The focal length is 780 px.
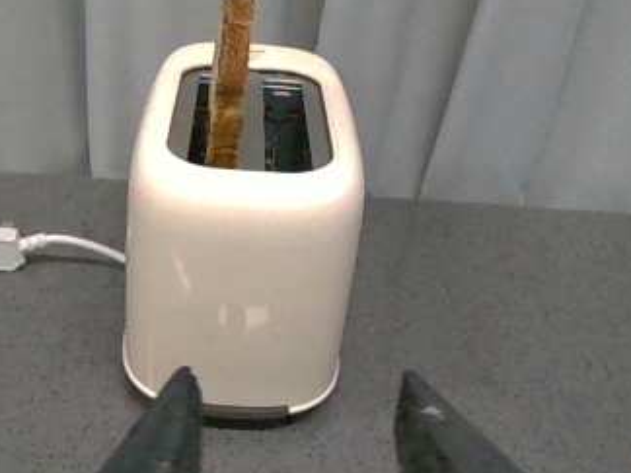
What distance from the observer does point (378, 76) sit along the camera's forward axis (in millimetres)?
672

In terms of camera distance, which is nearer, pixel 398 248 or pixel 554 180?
pixel 398 248

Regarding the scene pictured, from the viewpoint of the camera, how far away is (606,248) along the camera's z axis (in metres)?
0.71

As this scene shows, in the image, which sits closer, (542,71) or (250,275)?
(250,275)

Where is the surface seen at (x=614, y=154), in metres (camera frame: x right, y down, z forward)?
(0.263, -0.072, 0.728)

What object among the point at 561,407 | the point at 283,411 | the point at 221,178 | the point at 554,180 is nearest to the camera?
the point at 221,178

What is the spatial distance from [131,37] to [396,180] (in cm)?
27.0

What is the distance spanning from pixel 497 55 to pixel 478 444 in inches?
24.02

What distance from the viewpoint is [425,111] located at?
2.287ft

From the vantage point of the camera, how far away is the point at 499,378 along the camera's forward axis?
0.54 metres

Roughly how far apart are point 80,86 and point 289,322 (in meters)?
0.36

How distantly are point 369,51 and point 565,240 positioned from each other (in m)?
0.24

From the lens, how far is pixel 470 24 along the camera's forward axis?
655 mm

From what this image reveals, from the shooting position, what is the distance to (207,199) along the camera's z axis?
38.5cm

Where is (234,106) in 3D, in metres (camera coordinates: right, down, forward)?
(-0.041, -0.065, 0.388)

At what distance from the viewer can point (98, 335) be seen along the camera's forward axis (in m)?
0.52

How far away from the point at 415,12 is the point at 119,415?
15.69 inches

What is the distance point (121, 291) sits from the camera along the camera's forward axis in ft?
1.86

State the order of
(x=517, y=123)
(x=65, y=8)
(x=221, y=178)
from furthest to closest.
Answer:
(x=517, y=123) > (x=65, y=8) > (x=221, y=178)

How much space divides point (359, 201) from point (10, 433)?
24.2cm

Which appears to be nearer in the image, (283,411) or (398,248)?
(283,411)

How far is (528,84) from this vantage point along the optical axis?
67.3cm

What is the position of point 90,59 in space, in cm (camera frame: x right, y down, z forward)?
(-19.1, -15.1, 64.7)
